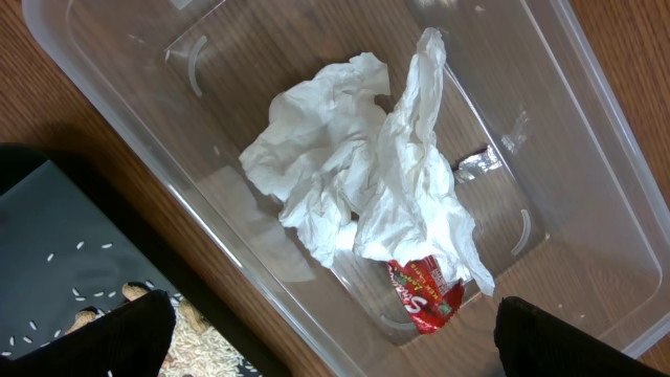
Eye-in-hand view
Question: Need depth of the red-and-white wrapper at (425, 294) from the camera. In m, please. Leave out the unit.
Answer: 0.218

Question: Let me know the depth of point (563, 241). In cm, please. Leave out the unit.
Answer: 28.2

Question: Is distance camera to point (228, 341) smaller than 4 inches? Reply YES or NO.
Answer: NO

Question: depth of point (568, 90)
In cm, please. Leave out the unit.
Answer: 17.6

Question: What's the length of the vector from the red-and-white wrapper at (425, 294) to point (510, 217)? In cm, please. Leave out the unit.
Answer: 10.9

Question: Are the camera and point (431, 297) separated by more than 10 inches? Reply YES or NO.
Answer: NO

